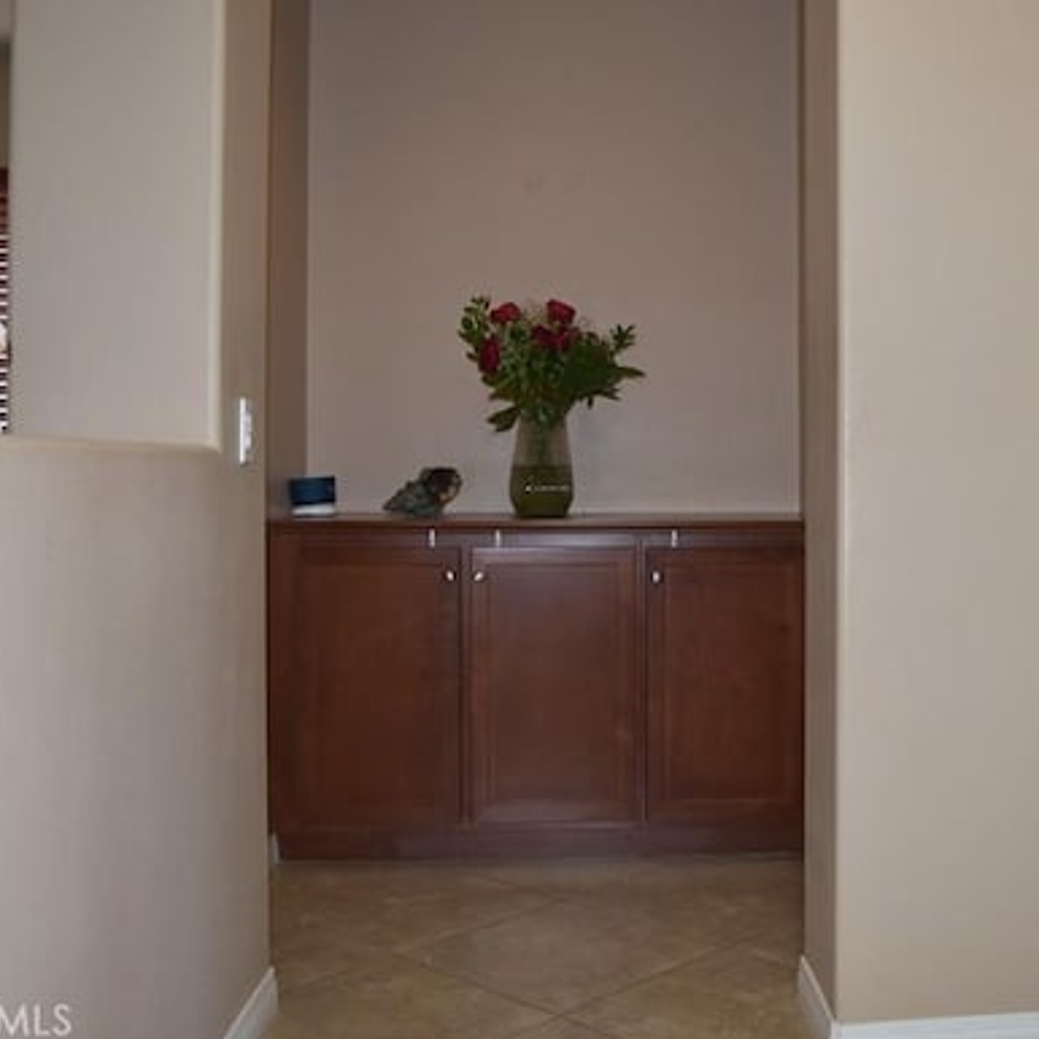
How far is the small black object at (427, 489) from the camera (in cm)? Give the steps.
Edge pixels: (400, 516), (455, 467)
True size ~ 21.3 cm
Apparent size = sqrt((455 - 400)**2 + (516 - 467)**2) = 74 px
Focal length ~ 1200 px
Distance = focal length * true size / apparent size = 1200 * 21.3 / 74 = 345.4 cm
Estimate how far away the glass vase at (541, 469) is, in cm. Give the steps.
Edge pixels: (540, 422), (540, 519)
True size ~ 28.0 cm
Apparent size = 519 - 422 = 97 px
Distance = focal length * true size / apparent size = 1200 * 28.0 / 97 = 346.4 cm
